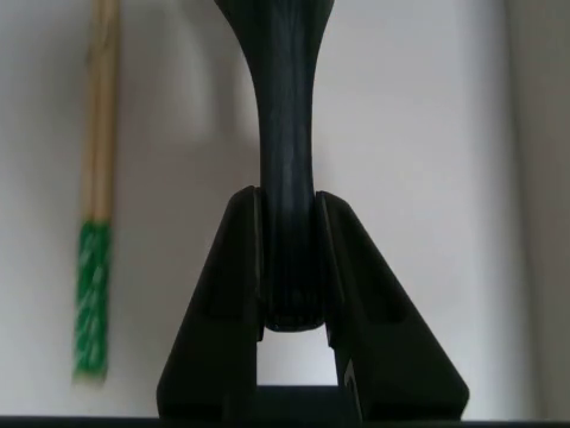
> How far away from the viewer does the spot at (372, 35) sit (centimetres)? Just the number.
21.3
> Tell me the distance between the camera and the spot at (463, 327). Answer in centimetres. Just the number.
21.5
> So how far away from us is the spot at (68, 235) in this picture (centimetres)? Just the number.
18.6
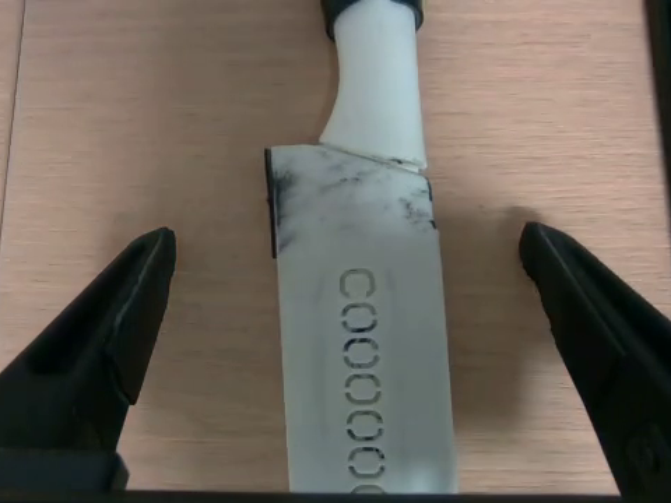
> How far away from the viewer does the spot at (319, 206) sit (centimetres)? Just the number.
11.7
> Tell me the distance between the camera and the spot at (489, 456). Answer in centimetres. Just the number.
13.7
> So how far away from us is the spot at (144, 35) in this picture (centimetres)? Just the number.
14.6
